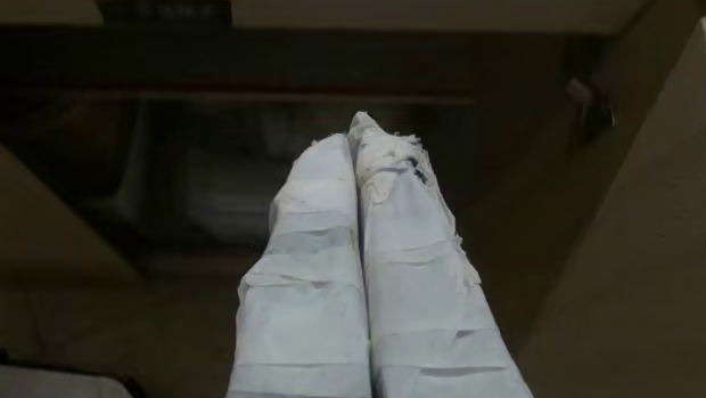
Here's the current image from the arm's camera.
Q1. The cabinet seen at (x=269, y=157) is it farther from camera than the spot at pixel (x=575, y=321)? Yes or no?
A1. Yes.

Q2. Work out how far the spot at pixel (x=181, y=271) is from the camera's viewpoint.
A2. Approximately 128.3 cm.

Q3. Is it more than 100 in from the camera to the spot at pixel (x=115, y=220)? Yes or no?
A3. No.

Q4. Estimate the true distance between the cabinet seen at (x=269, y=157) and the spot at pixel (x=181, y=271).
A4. Approximately 36.1 cm.

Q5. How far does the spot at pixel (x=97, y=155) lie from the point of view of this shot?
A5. Approximately 93.4 cm.

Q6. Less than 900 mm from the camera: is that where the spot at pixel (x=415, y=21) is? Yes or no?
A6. Yes.

